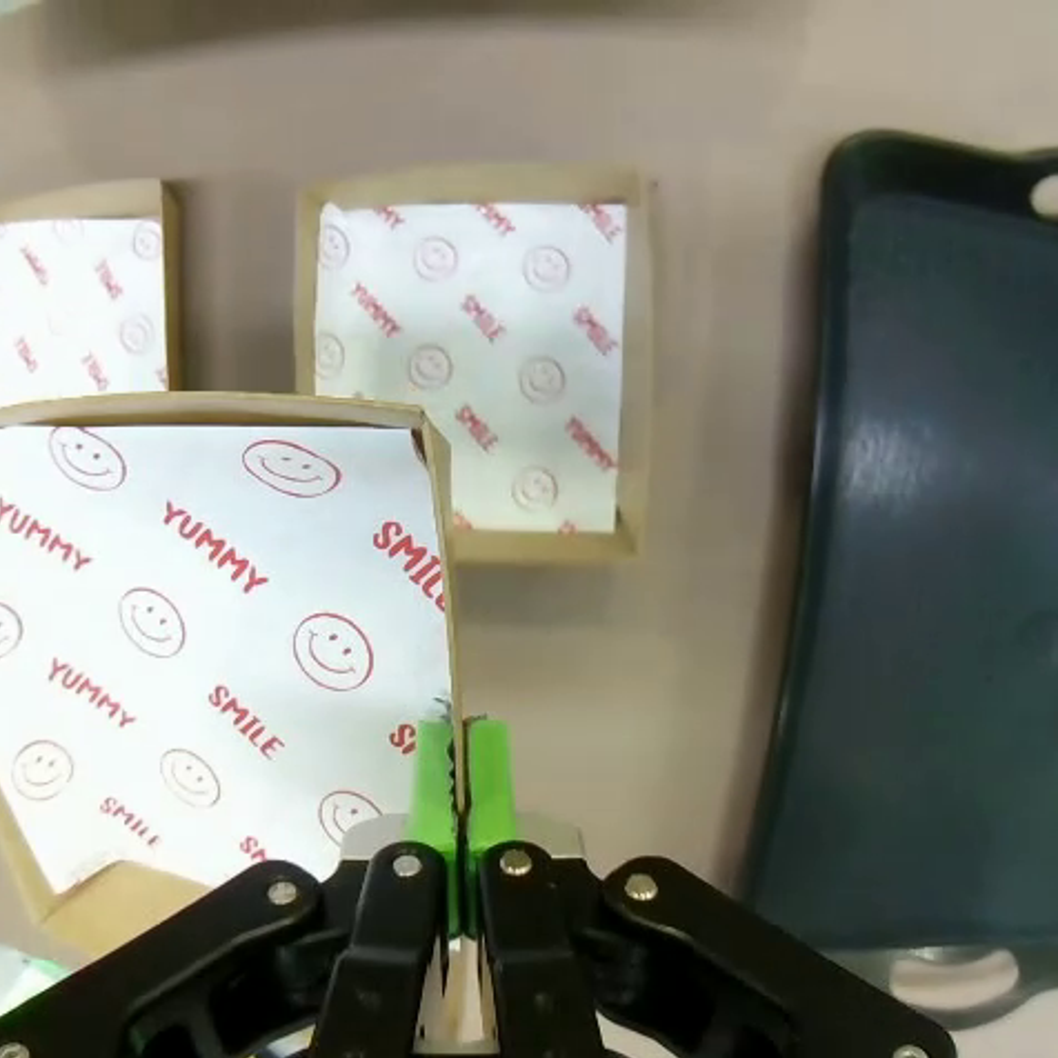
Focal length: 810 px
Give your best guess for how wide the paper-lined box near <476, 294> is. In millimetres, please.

145 millimetres

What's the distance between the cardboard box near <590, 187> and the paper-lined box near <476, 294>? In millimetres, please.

63 millimetres

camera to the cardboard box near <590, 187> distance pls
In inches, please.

11.4 inches

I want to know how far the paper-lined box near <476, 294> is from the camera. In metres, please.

0.308 metres

